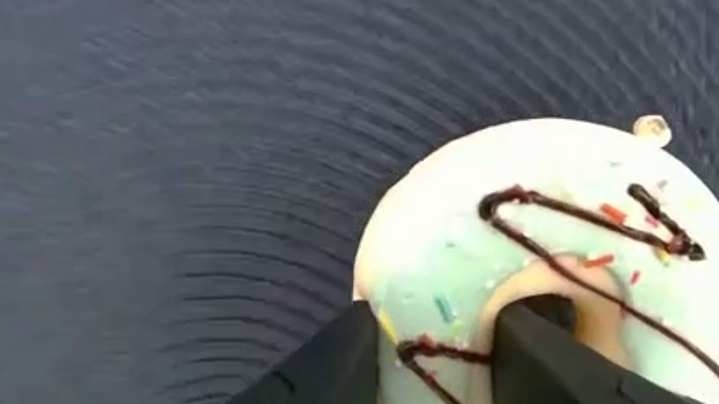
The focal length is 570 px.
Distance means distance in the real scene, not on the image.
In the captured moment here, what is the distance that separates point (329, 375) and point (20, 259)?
0.10 m

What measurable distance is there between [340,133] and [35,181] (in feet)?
0.24

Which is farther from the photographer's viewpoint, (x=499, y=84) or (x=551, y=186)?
(x=499, y=84)

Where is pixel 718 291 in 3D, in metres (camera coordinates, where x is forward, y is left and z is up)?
(0.101, -0.067, -0.017)

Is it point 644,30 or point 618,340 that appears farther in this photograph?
point 644,30

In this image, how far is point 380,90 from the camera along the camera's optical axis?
0.14 m

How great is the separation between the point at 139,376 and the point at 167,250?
0.03 meters

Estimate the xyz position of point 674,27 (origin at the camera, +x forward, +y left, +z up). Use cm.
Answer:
(13.8, -7.8, 4.3)

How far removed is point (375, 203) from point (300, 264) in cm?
2.4

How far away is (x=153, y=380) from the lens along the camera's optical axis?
0.14m

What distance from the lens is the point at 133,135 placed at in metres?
0.14

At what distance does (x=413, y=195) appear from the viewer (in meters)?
0.10

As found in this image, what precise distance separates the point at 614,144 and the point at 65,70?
121 millimetres

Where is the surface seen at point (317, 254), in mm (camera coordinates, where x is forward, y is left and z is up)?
(141, 10, -13)

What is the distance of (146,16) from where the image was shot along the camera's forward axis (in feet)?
0.44

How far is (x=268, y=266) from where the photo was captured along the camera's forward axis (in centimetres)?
14.1

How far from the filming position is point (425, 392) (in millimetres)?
99

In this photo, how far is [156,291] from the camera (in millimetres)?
141

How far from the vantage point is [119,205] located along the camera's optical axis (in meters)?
0.14

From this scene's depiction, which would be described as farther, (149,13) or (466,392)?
(149,13)

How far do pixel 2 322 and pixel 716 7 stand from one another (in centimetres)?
19.2
